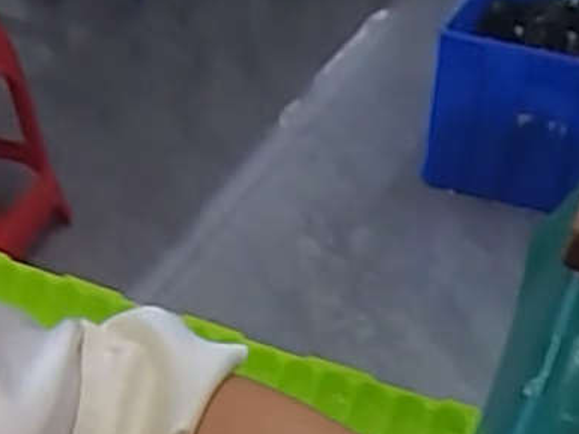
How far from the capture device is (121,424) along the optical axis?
301mm

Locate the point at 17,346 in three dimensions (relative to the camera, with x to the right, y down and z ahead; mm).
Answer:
(-89, 43, 306)

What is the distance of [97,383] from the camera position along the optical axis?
30.7 centimetres

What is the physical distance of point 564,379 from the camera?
438mm

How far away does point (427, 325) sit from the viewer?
1821mm

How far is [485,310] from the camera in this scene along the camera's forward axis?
1.796 metres

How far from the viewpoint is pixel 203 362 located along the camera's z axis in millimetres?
327

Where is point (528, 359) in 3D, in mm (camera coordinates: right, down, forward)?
(124, 74, 469)

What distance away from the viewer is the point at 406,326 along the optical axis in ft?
6.021

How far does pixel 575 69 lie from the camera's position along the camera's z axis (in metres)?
1.952

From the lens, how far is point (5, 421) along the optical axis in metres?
0.268
